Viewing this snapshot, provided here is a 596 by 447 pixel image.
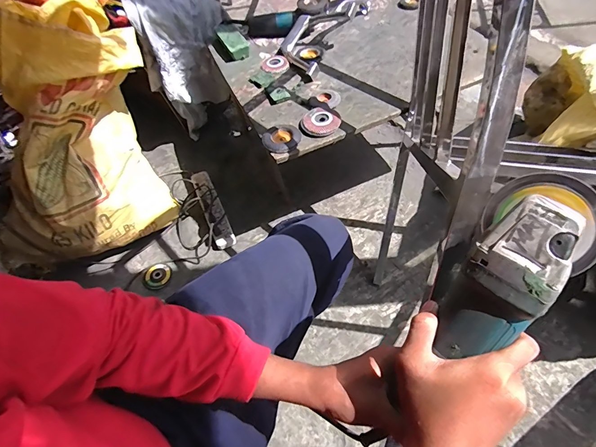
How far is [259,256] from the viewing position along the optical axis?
49.1 centimetres

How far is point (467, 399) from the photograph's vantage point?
0.793 ft

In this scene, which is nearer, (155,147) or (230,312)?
(230,312)

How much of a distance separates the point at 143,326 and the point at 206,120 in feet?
4.017

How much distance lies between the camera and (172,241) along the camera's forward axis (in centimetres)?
118.7

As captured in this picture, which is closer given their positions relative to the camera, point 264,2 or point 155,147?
point 155,147

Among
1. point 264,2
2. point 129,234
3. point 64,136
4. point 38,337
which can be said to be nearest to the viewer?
point 38,337

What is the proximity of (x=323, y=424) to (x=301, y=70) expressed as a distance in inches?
38.42

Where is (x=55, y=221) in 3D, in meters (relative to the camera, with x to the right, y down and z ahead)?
(-0.643, -0.007, 0.948)

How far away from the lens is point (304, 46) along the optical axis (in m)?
1.074

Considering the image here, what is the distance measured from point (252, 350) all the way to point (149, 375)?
99 millimetres

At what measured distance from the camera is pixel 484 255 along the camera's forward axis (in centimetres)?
24.8

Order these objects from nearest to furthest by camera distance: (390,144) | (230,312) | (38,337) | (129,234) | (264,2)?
(38,337), (230,312), (129,234), (390,144), (264,2)

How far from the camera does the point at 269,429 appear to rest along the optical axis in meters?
0.452

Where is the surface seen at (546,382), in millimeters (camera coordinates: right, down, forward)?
(661, 421, 858)

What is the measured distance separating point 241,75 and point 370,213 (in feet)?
1.999

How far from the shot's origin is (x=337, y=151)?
1.347 metres

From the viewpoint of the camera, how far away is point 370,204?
119.8 cm

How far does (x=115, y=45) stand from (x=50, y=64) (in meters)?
0.162

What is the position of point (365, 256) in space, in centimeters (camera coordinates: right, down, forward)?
(22.4, 10.7, 109.3)

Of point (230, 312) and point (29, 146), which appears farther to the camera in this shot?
point (29, 146)

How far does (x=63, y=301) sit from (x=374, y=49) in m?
1.039

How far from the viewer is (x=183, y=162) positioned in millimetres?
1433
